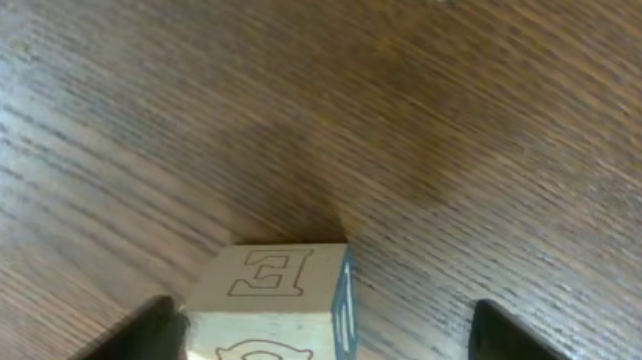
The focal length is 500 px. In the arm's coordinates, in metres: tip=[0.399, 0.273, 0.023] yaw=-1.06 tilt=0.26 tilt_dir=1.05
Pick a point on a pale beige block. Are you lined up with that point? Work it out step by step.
Pale beige block: pixel (269, 309)
Where the gripper would land: (320, 323)
Offset right in the picture ≈ -0.009 m
Offset up in the picture ≈ 0.002 m
Picture right, in the arm's axes = (cos(yaw), sin(yaw)) = (cos(-1.06), sin(-1.06)) = (0.489, -0.872)
Picture up, in the arm's axes = (-sin(yaw), cos(yaw)) = (0.872, 0.489)
Move = offset right · picture right + offset up · picture up = -0.009 · (0.489, -0.872) + 0.002 · (0.872, 0.489) = (-0.003, 0.009) m
Goal = tip + move = (0.399, 0.273) + (-0.003, 0.009) = (0.396, 0.282) m
Distance to move = √((-0.003)² + 0.009²) = 0.009 m
Lined up (within 0.02 m)? 0.009 < 0.02, so yes
